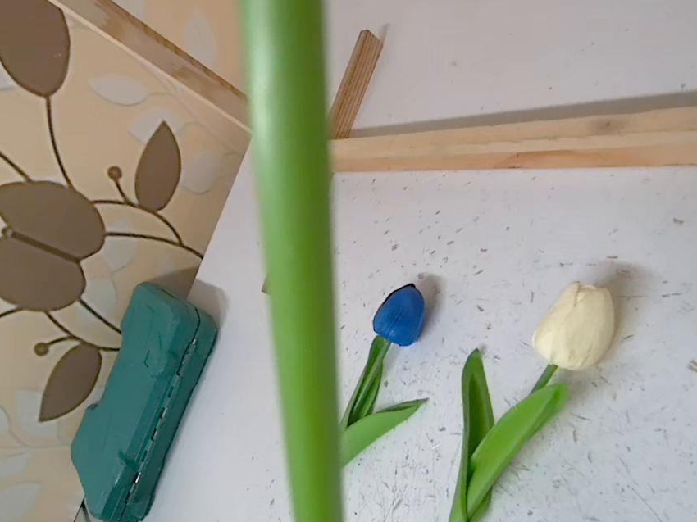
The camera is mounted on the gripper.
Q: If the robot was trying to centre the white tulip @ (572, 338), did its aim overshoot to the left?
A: Yes
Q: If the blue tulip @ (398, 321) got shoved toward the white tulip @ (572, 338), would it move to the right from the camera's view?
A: Yes
